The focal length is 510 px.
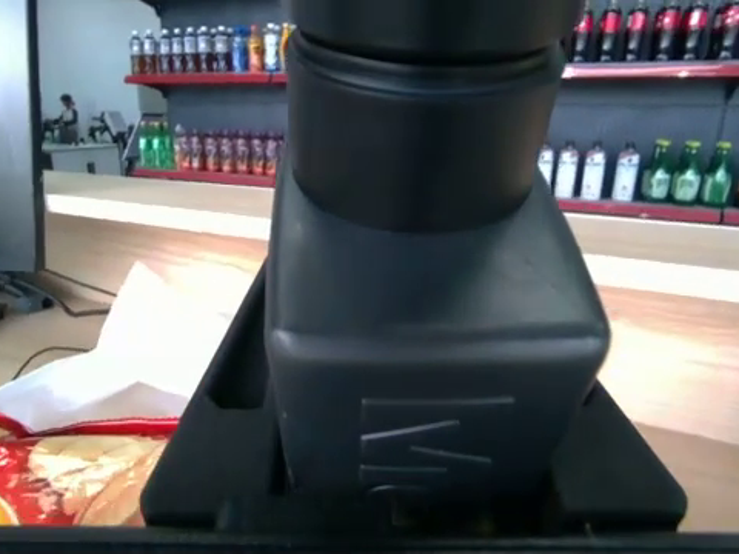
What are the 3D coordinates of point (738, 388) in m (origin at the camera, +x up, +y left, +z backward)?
(-0.078, -0.256, -0.357)

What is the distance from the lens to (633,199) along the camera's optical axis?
63.66 inches

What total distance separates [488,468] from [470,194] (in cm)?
3.8

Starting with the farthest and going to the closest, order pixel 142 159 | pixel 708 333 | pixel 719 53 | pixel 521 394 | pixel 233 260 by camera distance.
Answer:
pixel 142 159, pixel 719 53, pixel 233 260, pixel 708 333, pixel 521 394

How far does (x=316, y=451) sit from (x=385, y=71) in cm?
4.8

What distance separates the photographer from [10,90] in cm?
37.9

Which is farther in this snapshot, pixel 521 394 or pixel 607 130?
pixel 607 130

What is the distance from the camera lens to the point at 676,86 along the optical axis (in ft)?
5.20

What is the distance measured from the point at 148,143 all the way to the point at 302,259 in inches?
83.13

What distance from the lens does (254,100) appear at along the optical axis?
198.8 cm

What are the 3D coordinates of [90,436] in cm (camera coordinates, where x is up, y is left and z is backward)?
(-6.7, 11.8, -20.5)

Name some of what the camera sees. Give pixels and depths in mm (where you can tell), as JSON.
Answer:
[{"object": "white shopping bag", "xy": [150, 322]}, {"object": "red chip bag", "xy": [11, 470], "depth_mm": 187}, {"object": "pale worktop", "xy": [696, 362], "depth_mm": 362}]

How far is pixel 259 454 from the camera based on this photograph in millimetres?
72

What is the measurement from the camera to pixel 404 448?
0.217 ft

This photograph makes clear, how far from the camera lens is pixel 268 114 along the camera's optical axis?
6.539 feet

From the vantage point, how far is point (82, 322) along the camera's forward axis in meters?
0.52

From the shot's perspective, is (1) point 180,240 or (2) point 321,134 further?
(1) point 180,240

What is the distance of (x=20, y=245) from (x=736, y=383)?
552 millimetres
